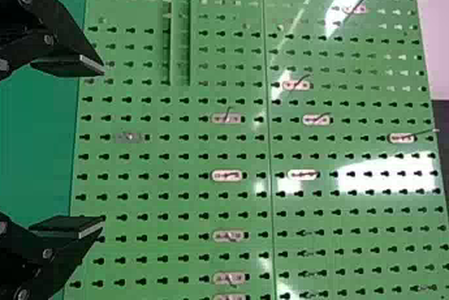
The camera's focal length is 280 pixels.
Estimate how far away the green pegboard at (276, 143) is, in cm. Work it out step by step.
Actual size ≈ 109.5 cm
Endpoints: (77, 143), (435, 143)
Size in the image = 435 - 77 = 358 px
Depth = focal length * actual size / size in the image = 280 * 109.5 / 358 = 85.6 cm
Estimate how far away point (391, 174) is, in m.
0.861
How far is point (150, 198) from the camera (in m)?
0.780
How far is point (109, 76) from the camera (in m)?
0.824
